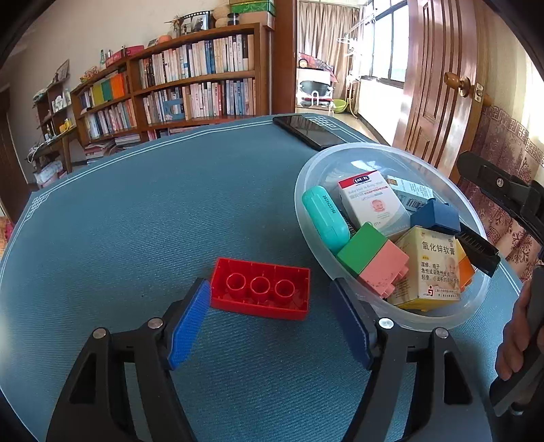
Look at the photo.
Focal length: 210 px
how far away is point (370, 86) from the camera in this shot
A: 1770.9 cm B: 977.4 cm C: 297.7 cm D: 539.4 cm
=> C
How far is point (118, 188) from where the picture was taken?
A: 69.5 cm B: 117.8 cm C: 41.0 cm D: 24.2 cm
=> D
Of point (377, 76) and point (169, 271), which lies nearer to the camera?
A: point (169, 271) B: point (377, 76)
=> A
